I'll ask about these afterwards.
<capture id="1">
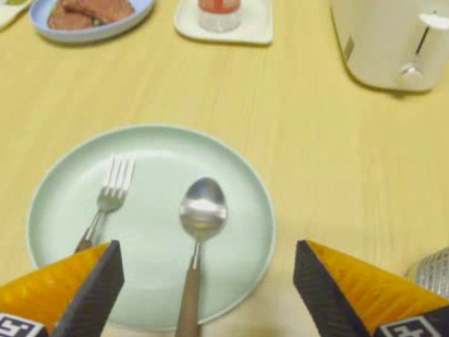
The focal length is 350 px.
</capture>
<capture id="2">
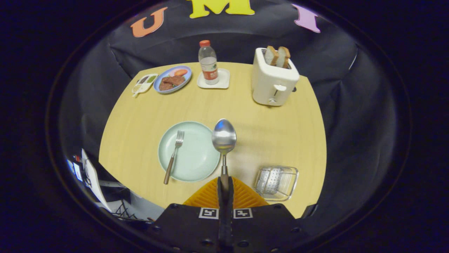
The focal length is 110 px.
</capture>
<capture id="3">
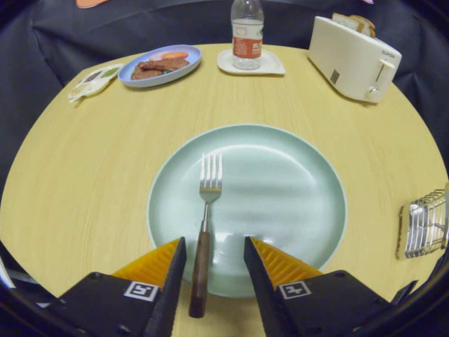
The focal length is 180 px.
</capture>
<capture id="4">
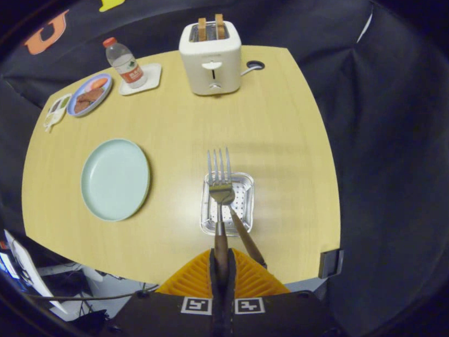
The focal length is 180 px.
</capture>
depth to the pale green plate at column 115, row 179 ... 36 cm
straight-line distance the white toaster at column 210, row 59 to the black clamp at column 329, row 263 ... 54 cm
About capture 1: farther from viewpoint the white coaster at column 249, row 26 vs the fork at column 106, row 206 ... the white coaster
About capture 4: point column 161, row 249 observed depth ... 31 cm
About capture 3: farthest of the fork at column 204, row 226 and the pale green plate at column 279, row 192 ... the pale green plate
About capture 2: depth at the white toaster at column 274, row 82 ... 28 cm
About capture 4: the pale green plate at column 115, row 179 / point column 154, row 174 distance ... 11 cm
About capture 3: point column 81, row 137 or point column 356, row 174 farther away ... point column 81, row 137
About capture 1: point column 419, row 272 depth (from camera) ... 25 cm
